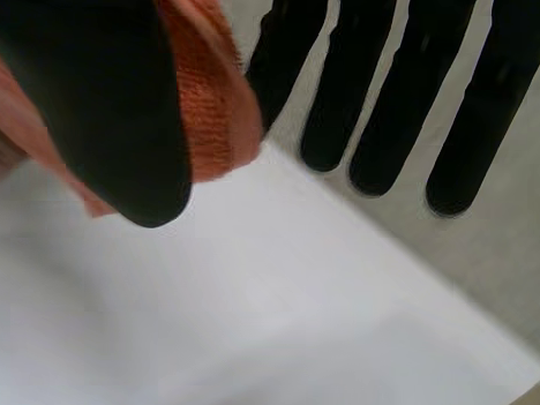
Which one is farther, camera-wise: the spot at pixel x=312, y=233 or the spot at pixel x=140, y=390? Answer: the spot at pixel x=312, y=233
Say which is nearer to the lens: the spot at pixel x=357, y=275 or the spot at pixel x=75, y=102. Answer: the spot at pixel x=75, y=102
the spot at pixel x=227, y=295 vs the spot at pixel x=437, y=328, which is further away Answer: the spot at pixel x=437, y=328
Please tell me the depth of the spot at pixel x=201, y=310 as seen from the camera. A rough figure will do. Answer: 36 cm
